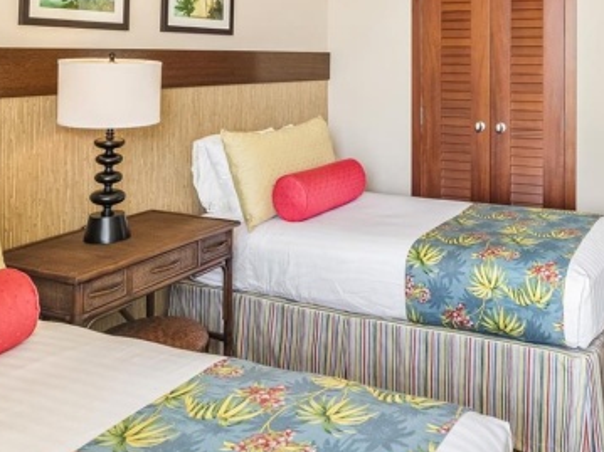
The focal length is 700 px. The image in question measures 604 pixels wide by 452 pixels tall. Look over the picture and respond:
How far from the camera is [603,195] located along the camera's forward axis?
3.85 metres

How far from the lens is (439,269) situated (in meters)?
2.71

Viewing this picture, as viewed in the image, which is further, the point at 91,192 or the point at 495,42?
the point at 495,42

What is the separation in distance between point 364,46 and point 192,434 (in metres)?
3.49

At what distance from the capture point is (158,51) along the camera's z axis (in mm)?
3371

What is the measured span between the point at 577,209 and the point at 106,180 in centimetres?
260

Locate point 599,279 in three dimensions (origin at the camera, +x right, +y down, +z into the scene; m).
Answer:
(1.13, 0.21, 2.54)

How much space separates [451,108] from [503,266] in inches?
76.2

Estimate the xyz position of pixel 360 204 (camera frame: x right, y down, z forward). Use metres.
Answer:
(0.32, -0.12, 3.63)

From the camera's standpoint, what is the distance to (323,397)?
1.63 m

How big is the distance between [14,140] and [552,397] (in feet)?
7.18

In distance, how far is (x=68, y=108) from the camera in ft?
8.53

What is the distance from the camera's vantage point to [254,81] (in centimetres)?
400

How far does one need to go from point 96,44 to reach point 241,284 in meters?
1.20

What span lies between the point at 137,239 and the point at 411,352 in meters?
1.14

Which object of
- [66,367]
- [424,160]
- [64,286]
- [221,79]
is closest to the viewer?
[66,367]

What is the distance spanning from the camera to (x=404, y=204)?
11.8ft

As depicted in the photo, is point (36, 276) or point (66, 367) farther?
point (36, 276)

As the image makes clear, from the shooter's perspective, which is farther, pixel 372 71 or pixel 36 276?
pixel 372 71

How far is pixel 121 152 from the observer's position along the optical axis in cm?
324

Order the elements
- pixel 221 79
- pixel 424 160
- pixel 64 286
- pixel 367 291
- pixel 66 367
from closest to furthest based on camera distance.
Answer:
pixel 66 367 → pixel 64 286 → pixel 367 291 → pixel 221 79 → pixel 424 160

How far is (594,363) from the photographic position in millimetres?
2410

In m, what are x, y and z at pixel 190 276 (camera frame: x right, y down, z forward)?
(-0.42, 0.19, 2.90)
